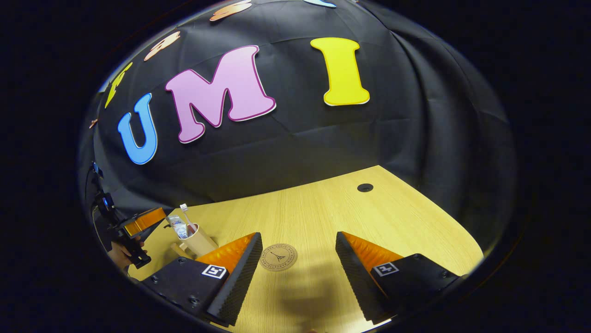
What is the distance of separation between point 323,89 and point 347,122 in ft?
0.494

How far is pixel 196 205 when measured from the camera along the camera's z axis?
0.611 m

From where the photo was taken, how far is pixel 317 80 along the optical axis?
1.253ft

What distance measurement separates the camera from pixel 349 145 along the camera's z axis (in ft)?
1.684

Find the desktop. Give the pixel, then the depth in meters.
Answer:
[351, 217], 0.351 meters

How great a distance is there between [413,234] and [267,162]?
20.02 inches

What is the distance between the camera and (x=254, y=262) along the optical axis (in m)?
0.105

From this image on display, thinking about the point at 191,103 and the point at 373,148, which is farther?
the point at 373,148

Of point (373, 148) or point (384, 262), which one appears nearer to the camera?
point (384, 262)

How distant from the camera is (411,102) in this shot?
0.396 meters

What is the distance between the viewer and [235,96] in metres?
0.379

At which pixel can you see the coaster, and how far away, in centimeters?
(278, 257), 26.9 centimeters

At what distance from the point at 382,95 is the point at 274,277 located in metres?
0.673

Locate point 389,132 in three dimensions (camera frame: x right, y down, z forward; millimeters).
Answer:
(366, -170, 483)

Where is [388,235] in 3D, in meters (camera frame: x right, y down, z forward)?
(0.202, 0.161, 0.252)

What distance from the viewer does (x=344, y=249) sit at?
0.110m

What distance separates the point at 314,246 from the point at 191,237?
28.5 centimetres

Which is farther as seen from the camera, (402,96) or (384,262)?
(402,96)

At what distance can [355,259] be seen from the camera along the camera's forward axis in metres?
0.086

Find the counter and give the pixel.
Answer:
(369, 221)
